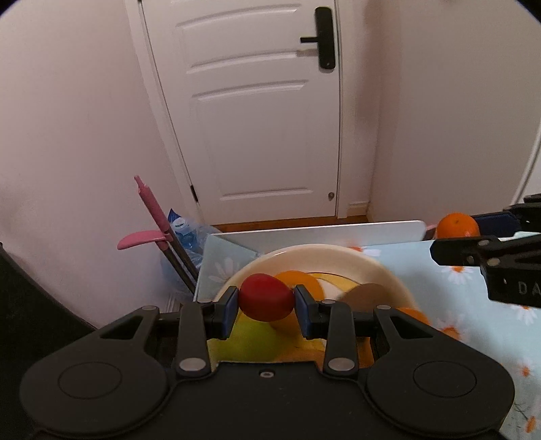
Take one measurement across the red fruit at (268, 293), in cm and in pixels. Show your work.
True size: about 2.8 cm
Opposite edges: (255, 320), (276, 278)
Apparent size = sqrt((276 - 255)^2 + (320 - 278)^2) = 47 px
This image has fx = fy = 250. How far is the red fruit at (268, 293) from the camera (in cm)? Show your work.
Distance from the camera = focal length * true size / apparent size = 250 * 2.8 / 47 = 14.9 cm
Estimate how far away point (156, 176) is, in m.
1.045
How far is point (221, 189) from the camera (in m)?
1.324
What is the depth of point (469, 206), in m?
0.488
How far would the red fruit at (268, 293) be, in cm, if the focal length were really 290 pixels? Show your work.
Distance from the camera = focal length * true size / apparent size = 290 * 2.8 / 47 = 17.3 cm
